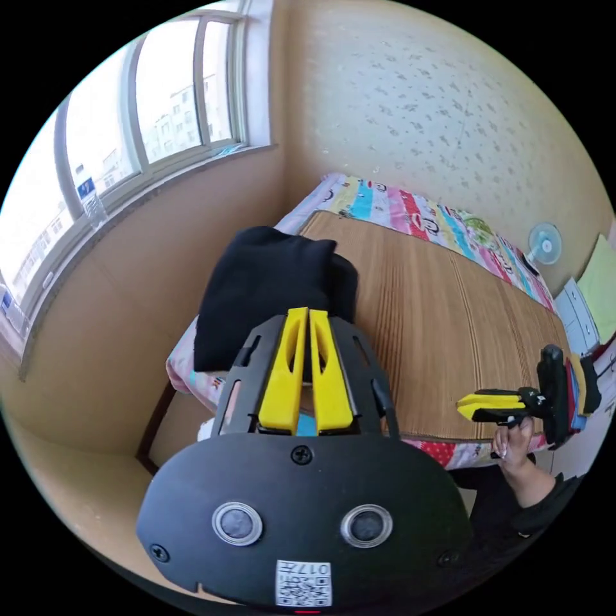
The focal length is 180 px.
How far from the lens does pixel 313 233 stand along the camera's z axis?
1.922 feet

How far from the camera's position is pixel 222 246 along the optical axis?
959mm

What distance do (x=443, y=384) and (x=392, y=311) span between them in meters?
0.214

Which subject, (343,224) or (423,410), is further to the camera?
(343,224)

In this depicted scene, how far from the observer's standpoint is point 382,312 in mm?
424

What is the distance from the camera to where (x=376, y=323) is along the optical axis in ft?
1.331

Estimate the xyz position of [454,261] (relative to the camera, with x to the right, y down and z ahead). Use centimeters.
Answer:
(57.2, -21.0, 57.5)

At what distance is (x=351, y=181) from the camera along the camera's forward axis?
1014 millimetres

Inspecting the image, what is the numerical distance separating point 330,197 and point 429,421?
0.969m

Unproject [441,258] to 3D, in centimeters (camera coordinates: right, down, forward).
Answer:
(50.0, -21.2, 57.3)

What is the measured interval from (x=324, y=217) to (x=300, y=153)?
977 millimetres

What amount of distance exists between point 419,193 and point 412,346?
128.7 centimetres

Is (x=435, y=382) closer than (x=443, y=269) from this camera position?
Yes

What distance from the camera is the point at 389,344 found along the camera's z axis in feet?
1.232

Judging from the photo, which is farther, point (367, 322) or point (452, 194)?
point (452, 194)

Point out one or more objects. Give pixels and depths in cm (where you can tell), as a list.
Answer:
- multicoloured patterned sheet [443,218]: 84.4 cm
- bed [449,333]: 39.0 cm
- folded black long sleeve [269,289]

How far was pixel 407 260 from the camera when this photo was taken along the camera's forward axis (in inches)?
21.44

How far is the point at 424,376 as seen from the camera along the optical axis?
0.333m
